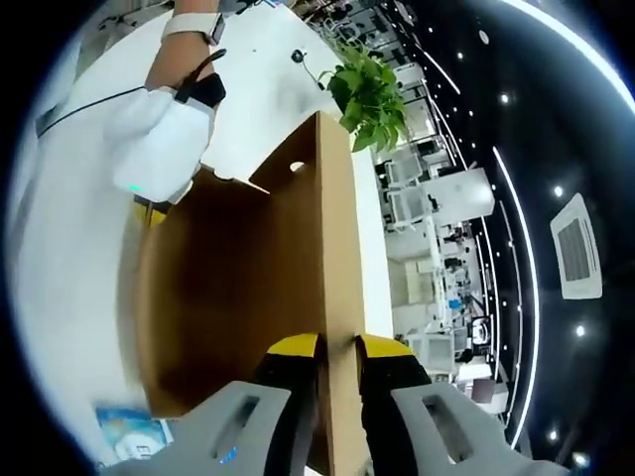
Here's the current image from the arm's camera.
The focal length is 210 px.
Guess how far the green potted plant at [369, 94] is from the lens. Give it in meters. About 0.460 m
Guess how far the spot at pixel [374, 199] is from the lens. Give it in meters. About 0.970 m
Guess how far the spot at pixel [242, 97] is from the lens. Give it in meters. About 0.379 m
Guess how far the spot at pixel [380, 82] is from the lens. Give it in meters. About 0.442 m
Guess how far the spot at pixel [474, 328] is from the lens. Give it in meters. About 2.286 m
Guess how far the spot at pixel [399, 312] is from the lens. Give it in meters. About 2.726 m
